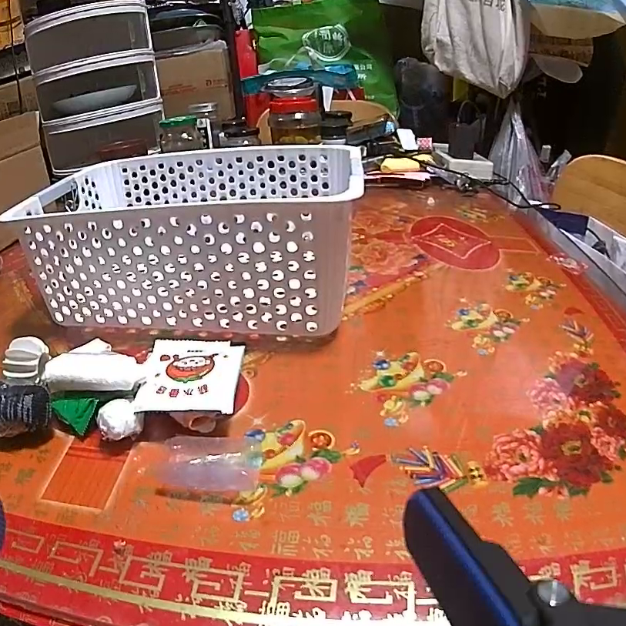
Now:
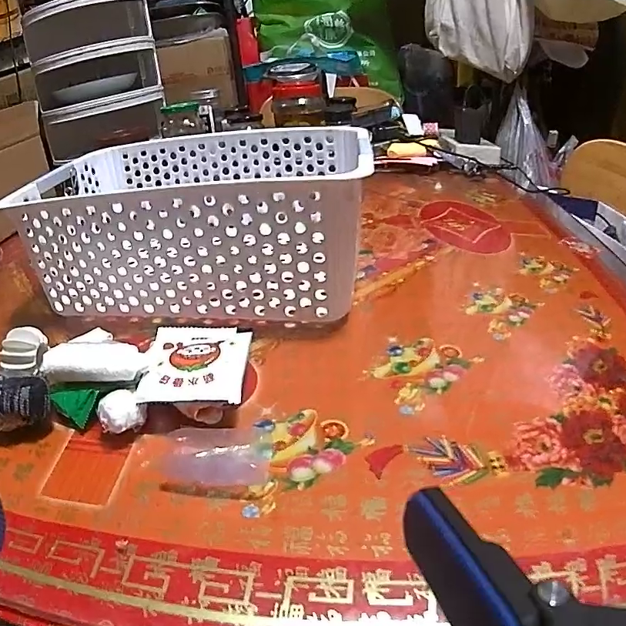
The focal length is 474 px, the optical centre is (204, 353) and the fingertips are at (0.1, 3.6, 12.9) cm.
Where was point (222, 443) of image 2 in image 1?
[215, 451]
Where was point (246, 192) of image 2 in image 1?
[241, 212]
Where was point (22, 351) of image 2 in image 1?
[25, 360]
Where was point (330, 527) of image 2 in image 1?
[316, 531]
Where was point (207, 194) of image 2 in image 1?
[204, 213]
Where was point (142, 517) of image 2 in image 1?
[139, 520]
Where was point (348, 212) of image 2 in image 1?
[338, 232]
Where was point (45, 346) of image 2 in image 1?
[46, 355]
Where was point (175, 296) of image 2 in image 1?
[171, 309]
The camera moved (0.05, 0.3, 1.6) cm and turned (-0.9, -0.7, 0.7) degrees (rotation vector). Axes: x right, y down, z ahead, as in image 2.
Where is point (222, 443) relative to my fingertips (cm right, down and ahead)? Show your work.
In image 1: (215, 451)
Lens distortion: small
With the camera's turn undone = (215, 451) rotated by (0.9, 0.7, -0.7) degrees = (222, 443)
Disparity in x = 222 - 222 = 0 px, too small to triangulate
Depth by eye ~ 28.2 cm
Right of the camera = (x - centre x) * depth / focal length = (222 - 204) * 28.2 / 474 = 1.1 cm
Down from the camera = (y - centre y) * depth / focal length = (443 - 353) * 28.2 / 474 = 5.4 cm
Offset = (right, down, depth) - fingertips = (1.1, 5.4, 28.2) - (0.1, 3.6, 12.9) = (1.0, 1.8, 15.3) cm
Between the fingers? no
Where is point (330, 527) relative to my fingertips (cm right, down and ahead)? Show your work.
In image 1: (316, 531)
Lens distortion: too large to triangulate
Depth by eye ~ 22.1 cm
Right of the camera ~ 6.3 cm
Down from the camera ~ 8.8 cm
Offset = (right, down, depth) - fingertips = (6.3, 8.8, 22.1) - (0.1, 3.6, 12.9) = (6.2, 5.2, 9.2) cm
Between the fingers? no
